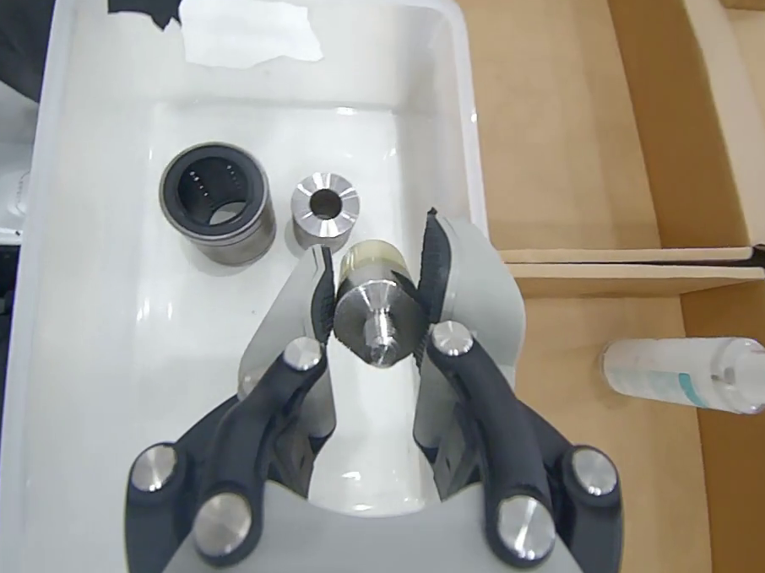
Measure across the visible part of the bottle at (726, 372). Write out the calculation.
Physical span ≈ 3.8 cm
Edge pixels: (726, 337), (726, 410)
Span in the image = 410 − 337 = 73 px
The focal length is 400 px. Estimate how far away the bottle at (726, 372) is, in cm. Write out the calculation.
Distance from the camera = focal length × physical span / span in the image = 400 × 3.8 / 73 = 20.8 cm
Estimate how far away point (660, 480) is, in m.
0.279
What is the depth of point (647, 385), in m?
0.248
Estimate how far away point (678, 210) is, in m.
0.307
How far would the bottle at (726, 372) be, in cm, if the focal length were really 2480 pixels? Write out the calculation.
Distance from the camera = focal length × physical span / span in the image = 2480 × 3.8 / 73 = 129.1 cm
